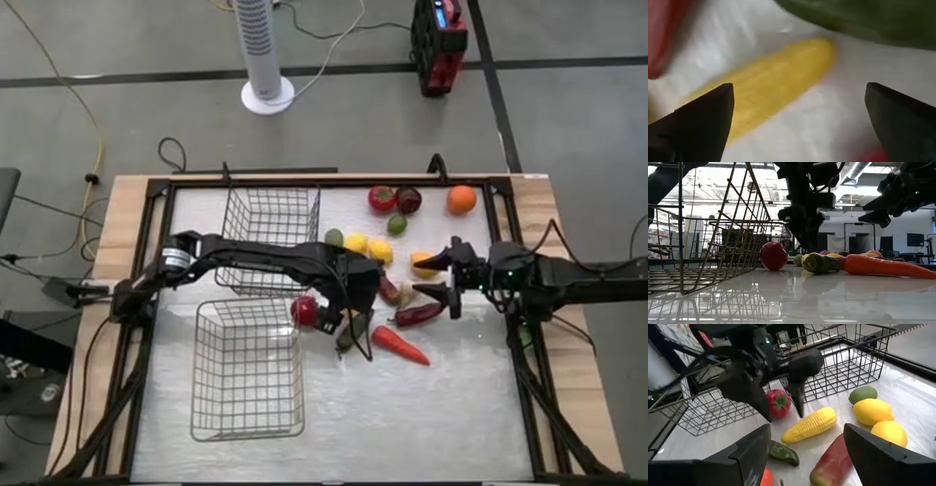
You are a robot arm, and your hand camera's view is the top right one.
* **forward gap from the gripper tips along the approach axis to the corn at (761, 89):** 2 cm
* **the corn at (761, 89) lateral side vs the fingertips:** left
